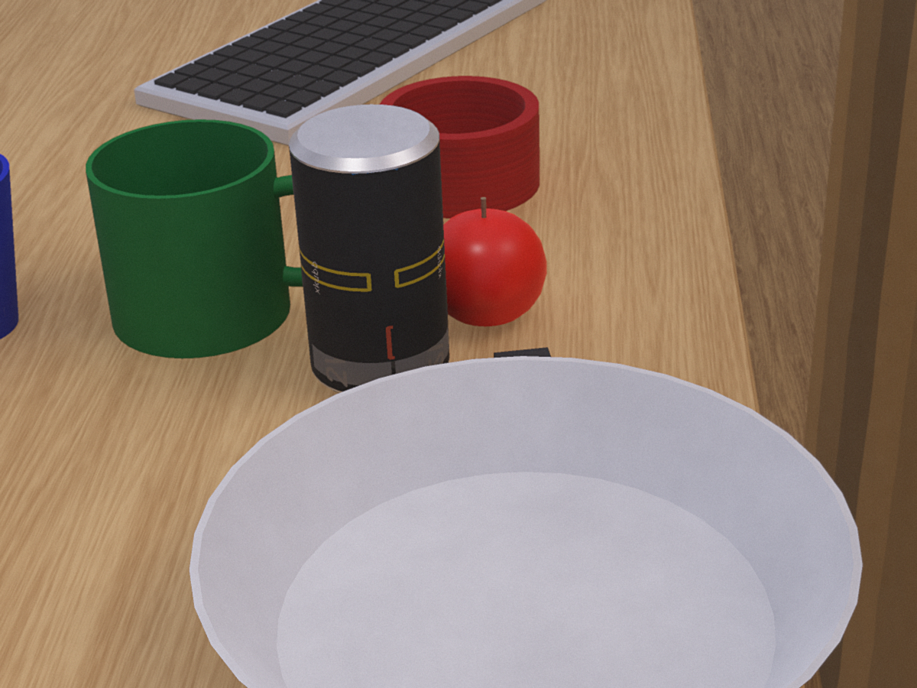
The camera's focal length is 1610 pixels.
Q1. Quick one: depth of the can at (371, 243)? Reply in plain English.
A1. That's 27.5 inches.

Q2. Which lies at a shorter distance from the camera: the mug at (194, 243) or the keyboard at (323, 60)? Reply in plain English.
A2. Should be the mug.

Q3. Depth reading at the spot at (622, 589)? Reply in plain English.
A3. Maybe 24.3 inches.

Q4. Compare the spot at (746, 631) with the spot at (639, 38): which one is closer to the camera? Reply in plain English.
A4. The spot at (746, 631) is closer to the camera.

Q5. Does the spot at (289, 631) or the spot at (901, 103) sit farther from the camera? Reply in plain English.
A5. The spot at (901, 103) is more distant.

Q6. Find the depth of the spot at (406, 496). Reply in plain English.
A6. It's about 26.5 inches away.

